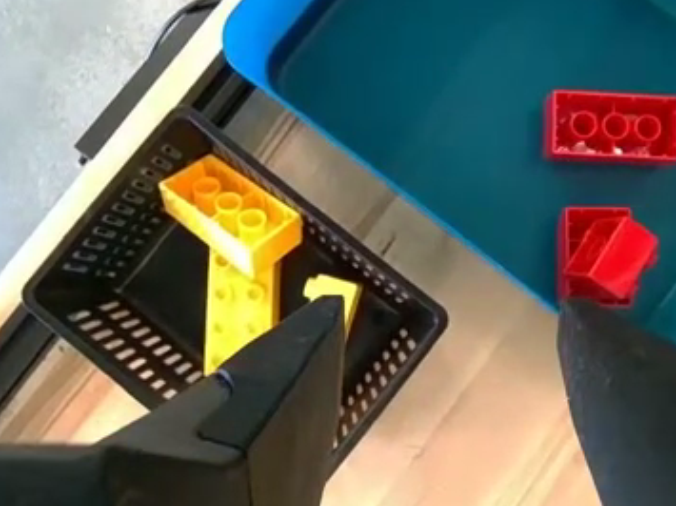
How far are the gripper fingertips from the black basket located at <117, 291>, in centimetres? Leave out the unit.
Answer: 26
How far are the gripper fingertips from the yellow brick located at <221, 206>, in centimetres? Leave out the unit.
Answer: 21
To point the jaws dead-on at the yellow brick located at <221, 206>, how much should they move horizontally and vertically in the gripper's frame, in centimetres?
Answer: left 10, down 4
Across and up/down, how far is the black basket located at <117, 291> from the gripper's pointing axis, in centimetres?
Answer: left 16, down 9
